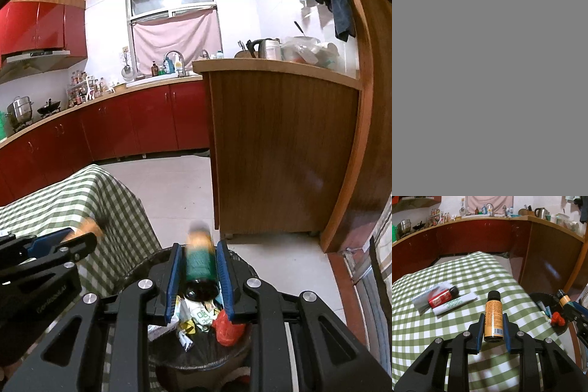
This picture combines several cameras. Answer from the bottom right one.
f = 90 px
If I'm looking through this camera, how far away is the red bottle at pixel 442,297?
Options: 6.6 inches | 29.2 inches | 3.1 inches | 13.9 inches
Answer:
6.6 inches
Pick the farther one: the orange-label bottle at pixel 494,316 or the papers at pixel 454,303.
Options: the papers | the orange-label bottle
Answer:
the papers
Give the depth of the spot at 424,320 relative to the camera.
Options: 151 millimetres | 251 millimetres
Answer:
151 millimetres
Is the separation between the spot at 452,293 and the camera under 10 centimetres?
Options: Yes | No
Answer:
No
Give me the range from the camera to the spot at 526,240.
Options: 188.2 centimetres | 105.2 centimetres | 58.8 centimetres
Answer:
58.8 centimetres
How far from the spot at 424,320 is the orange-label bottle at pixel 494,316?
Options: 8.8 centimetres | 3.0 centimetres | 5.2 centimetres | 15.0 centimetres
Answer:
15.0 centimetres
